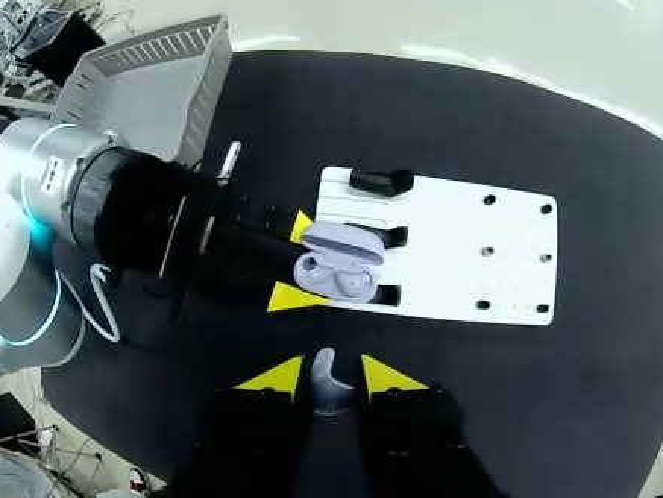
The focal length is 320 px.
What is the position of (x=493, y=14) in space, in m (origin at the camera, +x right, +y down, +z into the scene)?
(0.853, -1.255, 1.207)

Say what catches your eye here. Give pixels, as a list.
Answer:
- earbud (328,380)

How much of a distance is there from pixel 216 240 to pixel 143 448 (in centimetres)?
39.5

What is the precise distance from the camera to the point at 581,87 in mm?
1085

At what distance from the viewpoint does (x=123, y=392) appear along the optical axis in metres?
0.361

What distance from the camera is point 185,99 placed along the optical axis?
1.390 ft

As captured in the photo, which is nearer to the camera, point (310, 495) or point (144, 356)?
point (310, 495)

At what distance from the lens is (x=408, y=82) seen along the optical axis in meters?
0.377

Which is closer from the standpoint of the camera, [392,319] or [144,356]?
[392,319]

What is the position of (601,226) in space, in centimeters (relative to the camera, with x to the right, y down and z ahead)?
(36.0, -2.9, 31.7)

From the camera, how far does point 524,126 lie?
0.350 m

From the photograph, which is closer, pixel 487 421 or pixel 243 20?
pixel 487 421

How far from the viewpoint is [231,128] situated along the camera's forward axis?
1.301 ft

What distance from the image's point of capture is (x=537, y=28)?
1.163m

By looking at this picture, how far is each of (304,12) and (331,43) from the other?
0.316 metres

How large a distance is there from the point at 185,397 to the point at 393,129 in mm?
427

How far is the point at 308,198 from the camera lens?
36.8 cm

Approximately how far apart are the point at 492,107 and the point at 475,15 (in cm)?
143.6
